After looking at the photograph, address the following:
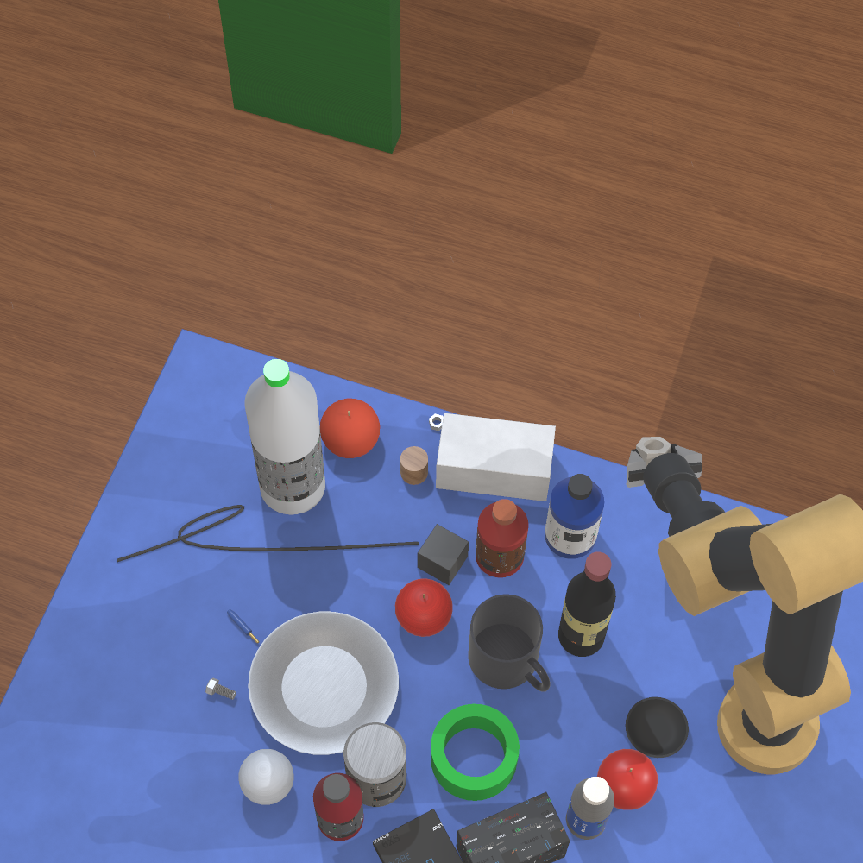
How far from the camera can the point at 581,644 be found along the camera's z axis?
7.086 feet

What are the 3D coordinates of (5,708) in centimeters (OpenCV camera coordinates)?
(-53.4, 34.7, 216.0)

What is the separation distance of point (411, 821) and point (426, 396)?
1238mm

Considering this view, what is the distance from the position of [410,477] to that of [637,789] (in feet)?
1.685

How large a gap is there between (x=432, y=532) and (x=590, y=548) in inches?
8.29

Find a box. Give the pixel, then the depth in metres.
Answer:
(494, 456), 2.250 metres

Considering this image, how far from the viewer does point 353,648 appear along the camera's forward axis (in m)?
2.194

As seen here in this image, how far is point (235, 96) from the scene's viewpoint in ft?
11.334

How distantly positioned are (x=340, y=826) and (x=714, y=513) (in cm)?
57.1

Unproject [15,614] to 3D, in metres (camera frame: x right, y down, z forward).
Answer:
(-0.719, 0.317, 2.985)

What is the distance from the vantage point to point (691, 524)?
1970 mm

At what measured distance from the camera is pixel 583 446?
10.326ft

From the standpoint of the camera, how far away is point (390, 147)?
3425mm

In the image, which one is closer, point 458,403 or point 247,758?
point 247,758

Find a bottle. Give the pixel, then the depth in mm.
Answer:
(501, 538), 2156 mm

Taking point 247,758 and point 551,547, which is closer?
point 247,758

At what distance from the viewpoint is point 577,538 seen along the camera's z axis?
220.5 centimetres

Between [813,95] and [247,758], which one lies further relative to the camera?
[813,95]

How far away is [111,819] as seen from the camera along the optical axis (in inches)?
82.54
